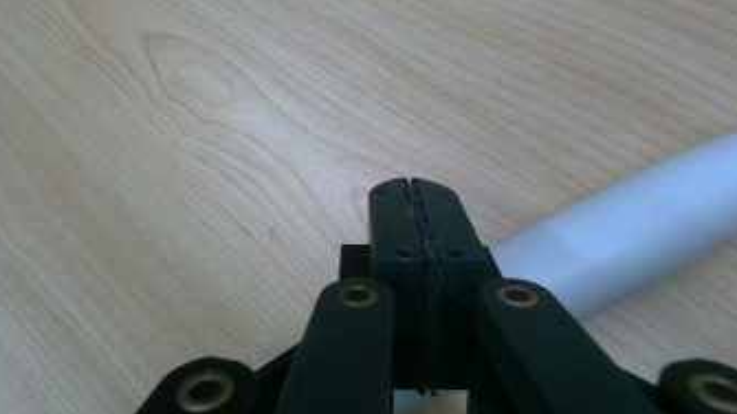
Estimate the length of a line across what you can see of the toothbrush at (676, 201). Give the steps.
Real span ≈ 2.4 cm
Endpoints: (658, 165), (701, 252)
Apparent span = √((701 − 658)² + (252 − 165)²) = 97 px
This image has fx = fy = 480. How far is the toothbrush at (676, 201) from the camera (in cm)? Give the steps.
Distance = focal length × real span ÷ apparent span = 480 × 2.4 ÷ 97 = 11.9 cm
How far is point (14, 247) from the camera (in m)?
0.143
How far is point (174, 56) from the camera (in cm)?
16.6
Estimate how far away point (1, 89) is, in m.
0.167
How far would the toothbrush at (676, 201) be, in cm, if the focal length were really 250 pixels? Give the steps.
Distance = focal length × real span ÷ apparent span = 250 × 2.4 ÷ 97 = 6.2 cm
